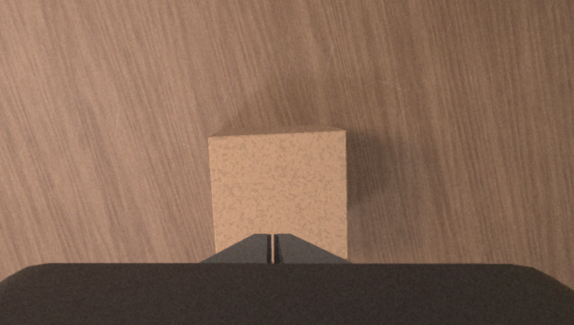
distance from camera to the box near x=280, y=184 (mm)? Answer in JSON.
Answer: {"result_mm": 247}
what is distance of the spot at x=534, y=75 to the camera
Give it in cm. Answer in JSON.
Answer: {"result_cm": 33.2}
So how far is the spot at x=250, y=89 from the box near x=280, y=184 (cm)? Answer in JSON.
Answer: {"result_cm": 10.6}
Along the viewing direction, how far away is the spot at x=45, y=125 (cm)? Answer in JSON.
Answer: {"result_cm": 31.3}
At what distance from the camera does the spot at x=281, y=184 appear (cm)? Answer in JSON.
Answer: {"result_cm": 24.7}
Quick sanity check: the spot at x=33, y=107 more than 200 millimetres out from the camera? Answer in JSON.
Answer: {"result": true}
